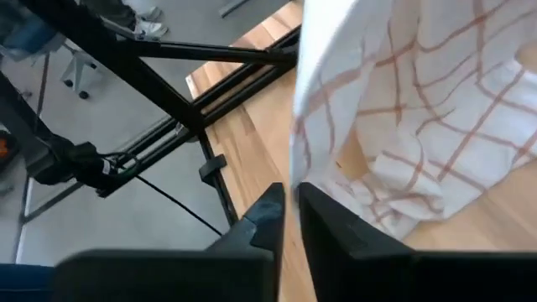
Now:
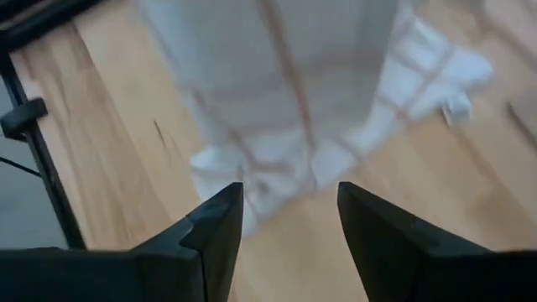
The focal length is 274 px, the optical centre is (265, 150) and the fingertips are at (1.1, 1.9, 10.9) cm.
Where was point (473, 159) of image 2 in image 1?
out of view
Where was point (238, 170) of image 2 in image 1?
[372, 200]
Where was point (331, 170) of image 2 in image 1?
[459, 200]
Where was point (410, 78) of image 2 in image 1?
[527, 120]
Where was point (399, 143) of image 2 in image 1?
[523, 176]
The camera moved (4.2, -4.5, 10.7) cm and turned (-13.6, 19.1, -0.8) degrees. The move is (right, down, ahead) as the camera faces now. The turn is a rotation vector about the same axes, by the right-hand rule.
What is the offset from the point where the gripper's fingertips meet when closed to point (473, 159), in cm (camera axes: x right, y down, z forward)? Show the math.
Same point in image 1: out of view, so can't triangulate
Estimated depth: about 27.8 cm
Right of the camera: about 21.4 cm
Down from the camera: about 0.9 cm
From the fingertips = (right, down, depth) - fingertips = (21.4, 0.9, 27.8) - (1.1, 1.9, 10.9) = (20.3, -1.0, 16.9) cm
If I closed now, would that point be between the fingertips? no
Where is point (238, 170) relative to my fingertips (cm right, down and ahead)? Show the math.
Same point in image 1: (372, 200)
Lens distortion: small
Without the rotation = (372, 200) rotated by (13.6, -19.1, 0.8) degrees = (274, 133)
Parallax in y = 133 - 170 = -37 px
Pixels from centre = 133 - 150 = -17 px
Depth = (focal length * move down - pixels from centre * move ahead) / parallax = (274 * (-4.5) - (-17) * 10.7) / (-37) = (-1233 - (-181.9)) / (-37) = -1051.1 / (-37) = 28.4 cm
Right of the camera = (x - centre x) * depth / focal length = (238 - 265) * 28.4 / 274 = -2.8 cm
Down from the camera = (y - centre y) * depth / focal length = (170 - 150) * 28.4 / 274 = 2.1 cm
From the fingertips = (right, down, depth) - fingertips = (-2.8, 2.1, 28.4) - (1.1, 1.9, 10.9) = (-3.9, 0.2, 17.5) cm
If I closed now, would that point be between the fingertips? no
